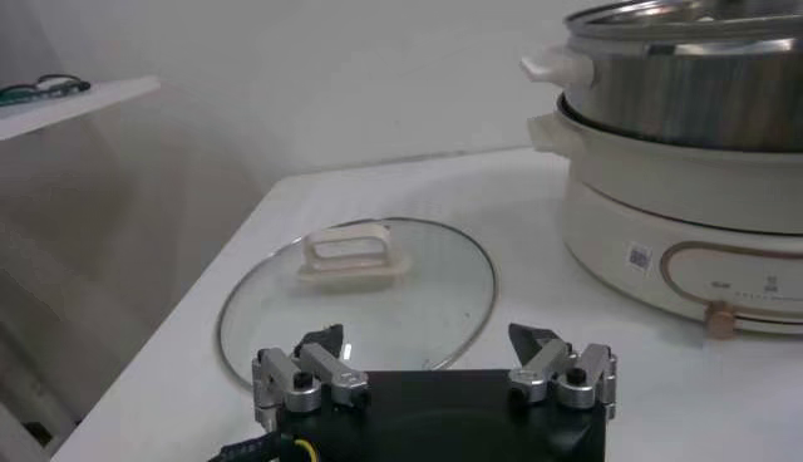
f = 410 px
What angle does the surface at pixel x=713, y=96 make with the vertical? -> about 1°
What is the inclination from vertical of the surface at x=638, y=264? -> about 0°
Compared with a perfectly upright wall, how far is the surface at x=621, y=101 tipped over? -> about 4°
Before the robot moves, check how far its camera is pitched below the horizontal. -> about 30°
